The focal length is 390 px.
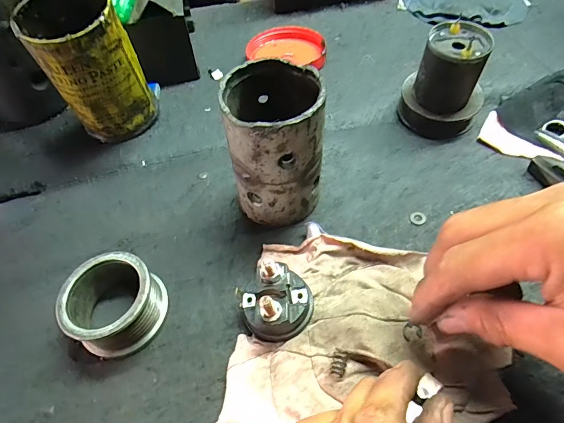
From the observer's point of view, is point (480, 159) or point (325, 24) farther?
point (325, 24)

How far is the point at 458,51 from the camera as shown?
30.9 centimetres

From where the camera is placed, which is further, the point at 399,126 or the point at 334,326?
the point at 399,126

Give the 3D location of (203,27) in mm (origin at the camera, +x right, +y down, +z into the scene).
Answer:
(-104, -242, 509)

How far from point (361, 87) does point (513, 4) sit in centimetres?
27.3

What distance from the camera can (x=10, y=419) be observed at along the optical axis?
24.1 centimetres

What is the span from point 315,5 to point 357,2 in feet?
0.19

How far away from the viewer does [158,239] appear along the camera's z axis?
1.029ft

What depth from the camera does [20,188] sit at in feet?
1.19

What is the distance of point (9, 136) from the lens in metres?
0.40

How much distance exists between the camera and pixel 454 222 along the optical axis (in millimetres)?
202

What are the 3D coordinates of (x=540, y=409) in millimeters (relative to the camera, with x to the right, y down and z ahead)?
(146, 112, 218)

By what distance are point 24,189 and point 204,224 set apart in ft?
0.61

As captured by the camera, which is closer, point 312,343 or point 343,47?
point 312,343

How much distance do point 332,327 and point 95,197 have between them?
0.24 m

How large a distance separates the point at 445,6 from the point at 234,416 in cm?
51.2

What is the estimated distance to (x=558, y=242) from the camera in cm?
14.4

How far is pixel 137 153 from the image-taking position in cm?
37.1

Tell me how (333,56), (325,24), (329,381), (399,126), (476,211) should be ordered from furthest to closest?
(325,24) > (333,56) > (399,126) > (329,381) > (476,211)

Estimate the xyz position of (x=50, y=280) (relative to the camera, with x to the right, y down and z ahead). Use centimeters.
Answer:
(-18.2, 5.4, 30.3)

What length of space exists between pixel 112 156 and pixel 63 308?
0.559ft

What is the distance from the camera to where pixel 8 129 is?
1.329 ft

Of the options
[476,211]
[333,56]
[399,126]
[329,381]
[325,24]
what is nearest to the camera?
[476,211]
